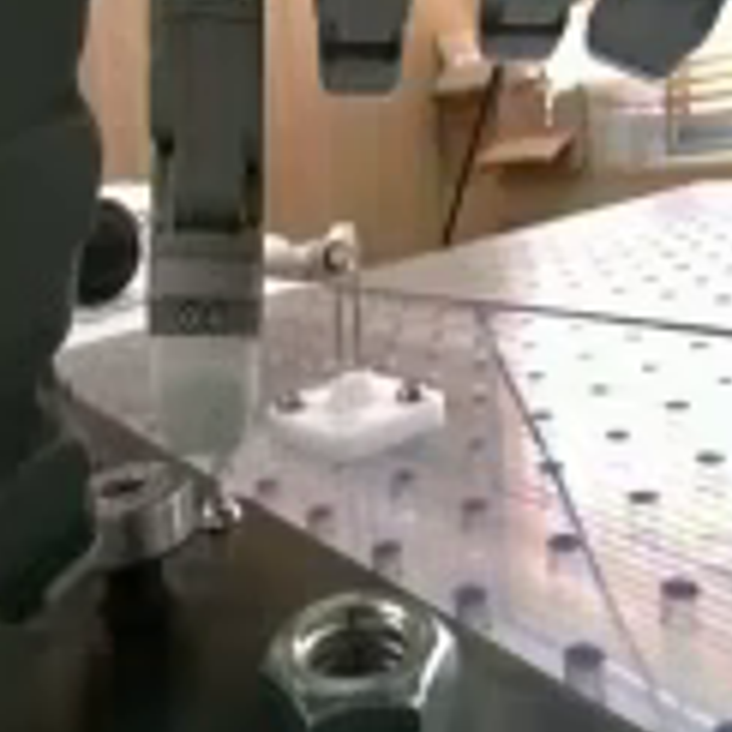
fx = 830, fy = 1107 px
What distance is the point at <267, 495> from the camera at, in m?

0.203m

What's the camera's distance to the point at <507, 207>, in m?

3.300m

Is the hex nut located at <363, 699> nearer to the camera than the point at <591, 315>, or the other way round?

the hex nut located at <363, 699>

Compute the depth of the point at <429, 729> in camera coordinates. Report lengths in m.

0.081m

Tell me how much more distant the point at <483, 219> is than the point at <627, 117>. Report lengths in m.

0.513m

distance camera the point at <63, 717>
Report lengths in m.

0.118m

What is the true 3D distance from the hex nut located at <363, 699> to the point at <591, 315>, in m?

0.276m

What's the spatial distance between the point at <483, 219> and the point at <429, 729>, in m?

3.396m

